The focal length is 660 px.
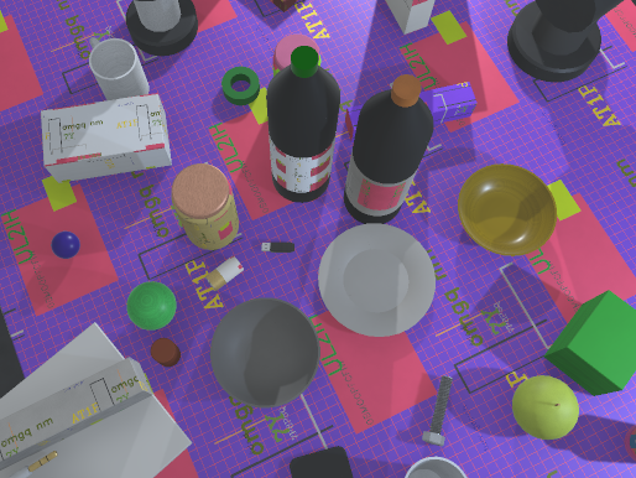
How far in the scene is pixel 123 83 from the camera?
3.151 feet

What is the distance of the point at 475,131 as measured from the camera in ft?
3.398

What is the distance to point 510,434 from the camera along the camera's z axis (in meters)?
0.895

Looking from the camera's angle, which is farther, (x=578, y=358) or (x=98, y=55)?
(x=98, y=55)

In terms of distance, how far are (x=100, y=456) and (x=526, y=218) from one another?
0.669 m

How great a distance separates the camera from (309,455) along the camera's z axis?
2.849 feet

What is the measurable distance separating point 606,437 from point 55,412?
70.0cm

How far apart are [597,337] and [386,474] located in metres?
0.322

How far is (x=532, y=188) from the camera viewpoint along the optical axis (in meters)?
0.985

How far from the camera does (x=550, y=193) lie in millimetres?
967

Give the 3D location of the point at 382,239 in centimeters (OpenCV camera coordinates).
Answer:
(9.4, 0.1, 96.4)

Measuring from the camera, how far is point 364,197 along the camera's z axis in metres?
0.894

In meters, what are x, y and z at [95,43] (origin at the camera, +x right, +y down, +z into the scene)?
(-0.332, -0.291, 0.975)

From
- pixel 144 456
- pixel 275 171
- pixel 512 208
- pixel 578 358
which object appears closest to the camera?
pixel 144 456

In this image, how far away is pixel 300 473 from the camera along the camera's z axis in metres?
0.860

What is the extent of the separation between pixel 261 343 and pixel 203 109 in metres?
0.381

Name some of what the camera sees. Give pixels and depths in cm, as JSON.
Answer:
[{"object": "ball", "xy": [151, 305], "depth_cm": 86.5}, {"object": "battery", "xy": [224, 273], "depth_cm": 92.3}, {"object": "cylinder", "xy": [165, 352], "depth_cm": 86.5}, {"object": "jar", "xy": [206, 206], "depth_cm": 83.2}]

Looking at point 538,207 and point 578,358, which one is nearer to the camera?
point 578,358
